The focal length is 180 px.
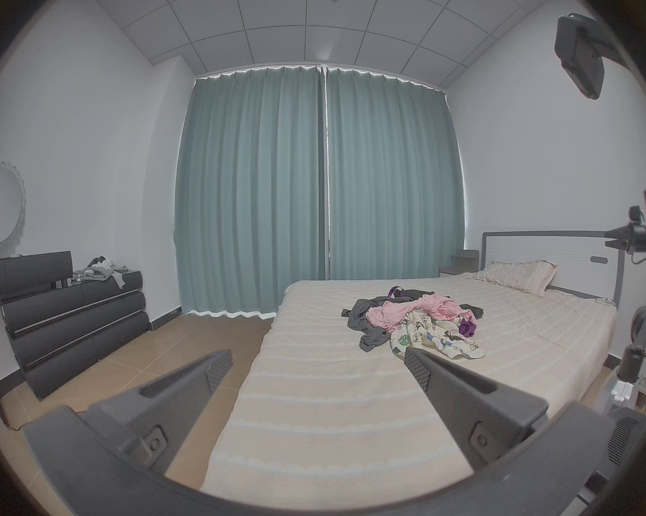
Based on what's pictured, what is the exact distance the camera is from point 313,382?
1.235ft

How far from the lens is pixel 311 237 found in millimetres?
1748

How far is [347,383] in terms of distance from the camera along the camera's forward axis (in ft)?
1.21

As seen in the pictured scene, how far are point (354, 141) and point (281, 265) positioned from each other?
1471 mm

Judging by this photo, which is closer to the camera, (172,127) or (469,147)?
(172,127)

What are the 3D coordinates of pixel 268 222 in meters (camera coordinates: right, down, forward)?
(-0.524, -0.346, 1.710)

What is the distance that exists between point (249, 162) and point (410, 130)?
1.82 m

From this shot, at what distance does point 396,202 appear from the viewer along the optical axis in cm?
180.1

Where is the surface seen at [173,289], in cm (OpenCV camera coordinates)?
(-155.5, 32.8, 156.1)

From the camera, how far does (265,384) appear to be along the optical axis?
36.0 cm

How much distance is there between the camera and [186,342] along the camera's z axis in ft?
3.88

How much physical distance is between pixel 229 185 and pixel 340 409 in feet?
6.35

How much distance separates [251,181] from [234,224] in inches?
18.07

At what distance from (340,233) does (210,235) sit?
51.43 inches

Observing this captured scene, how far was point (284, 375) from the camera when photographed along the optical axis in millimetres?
398

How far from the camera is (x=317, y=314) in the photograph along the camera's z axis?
79.7cm

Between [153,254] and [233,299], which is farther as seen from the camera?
[233,299]

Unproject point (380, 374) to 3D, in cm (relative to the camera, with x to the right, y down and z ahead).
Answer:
(14.3, 28.3, 39.1)

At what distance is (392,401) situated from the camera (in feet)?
0.99

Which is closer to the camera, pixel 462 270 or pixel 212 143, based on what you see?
pixel 212 143

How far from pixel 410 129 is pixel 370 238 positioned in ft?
4.55
